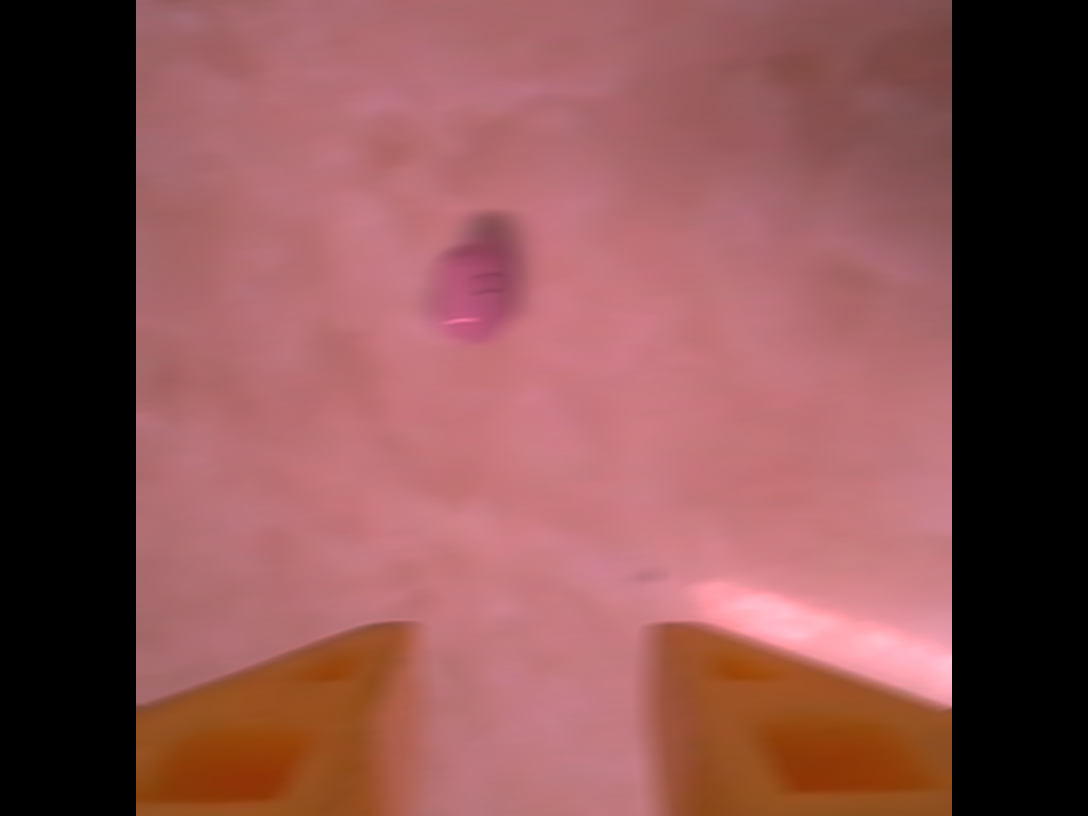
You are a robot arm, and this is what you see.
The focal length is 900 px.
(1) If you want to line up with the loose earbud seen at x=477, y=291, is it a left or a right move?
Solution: left
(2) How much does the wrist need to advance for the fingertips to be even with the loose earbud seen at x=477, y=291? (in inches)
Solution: 4.0 inches
